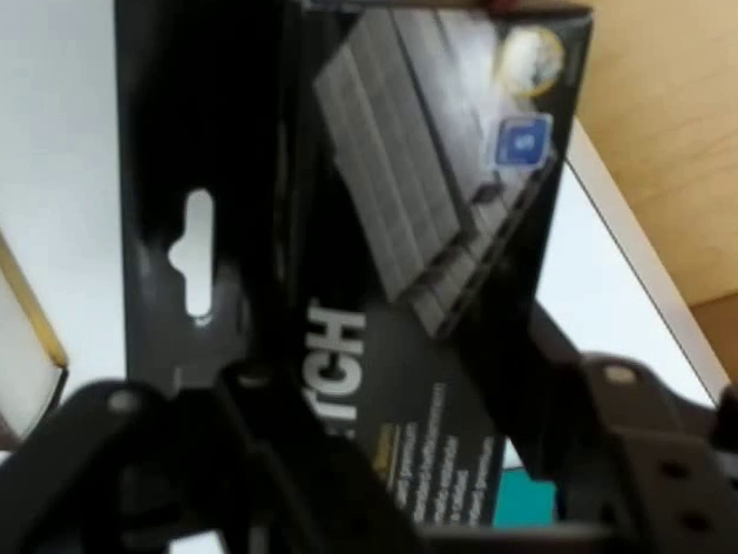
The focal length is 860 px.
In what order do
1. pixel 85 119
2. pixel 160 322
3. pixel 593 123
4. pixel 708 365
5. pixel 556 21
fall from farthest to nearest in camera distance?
pixel 593 123 → pixel 708 365 → pixel 85 119 → pixel 160 322 → pixel 556 21

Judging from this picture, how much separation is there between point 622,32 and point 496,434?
0.254 meters

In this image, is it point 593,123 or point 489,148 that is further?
point 593,123

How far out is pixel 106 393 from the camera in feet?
0.377

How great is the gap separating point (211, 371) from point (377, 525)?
97mm

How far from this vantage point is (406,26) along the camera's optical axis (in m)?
0.119

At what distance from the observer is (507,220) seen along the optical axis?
13.8cm

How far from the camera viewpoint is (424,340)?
14.5 centimetres

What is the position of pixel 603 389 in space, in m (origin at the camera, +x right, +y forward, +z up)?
(0.032, 0.130, -0.016)

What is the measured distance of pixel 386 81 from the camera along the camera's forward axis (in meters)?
0.123

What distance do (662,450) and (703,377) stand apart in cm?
17.4

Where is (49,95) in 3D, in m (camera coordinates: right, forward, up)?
(-0.087, 0.224, 0.050)

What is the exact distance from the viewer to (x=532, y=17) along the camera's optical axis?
0.123m

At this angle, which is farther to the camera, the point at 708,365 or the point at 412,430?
the point at 708,365

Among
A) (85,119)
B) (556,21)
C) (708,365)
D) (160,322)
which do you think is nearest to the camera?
(556,21)

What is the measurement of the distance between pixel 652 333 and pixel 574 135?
0.059 metres

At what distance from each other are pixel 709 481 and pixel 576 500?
0.085 feet

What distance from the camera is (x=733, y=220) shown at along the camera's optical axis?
41.7 cm

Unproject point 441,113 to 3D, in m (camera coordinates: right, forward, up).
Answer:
(0.010, 0.126, 0.024)

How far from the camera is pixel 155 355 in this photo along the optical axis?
0.179 metres

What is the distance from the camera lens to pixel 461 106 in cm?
12.7

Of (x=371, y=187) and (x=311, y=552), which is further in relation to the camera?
(x=371, y=187)

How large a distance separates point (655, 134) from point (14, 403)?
285 mm
